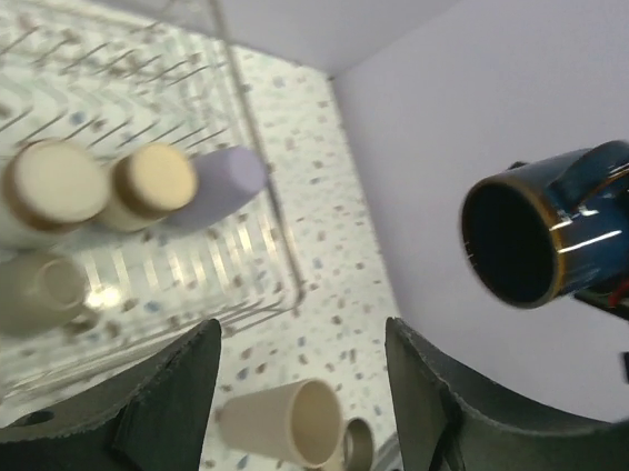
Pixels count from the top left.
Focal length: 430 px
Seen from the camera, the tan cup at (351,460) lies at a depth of 0.590 metres.
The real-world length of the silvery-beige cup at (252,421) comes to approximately 0.137 metres.
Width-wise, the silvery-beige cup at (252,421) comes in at 0.076 metres.
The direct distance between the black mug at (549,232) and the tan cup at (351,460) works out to 0.516 metres.
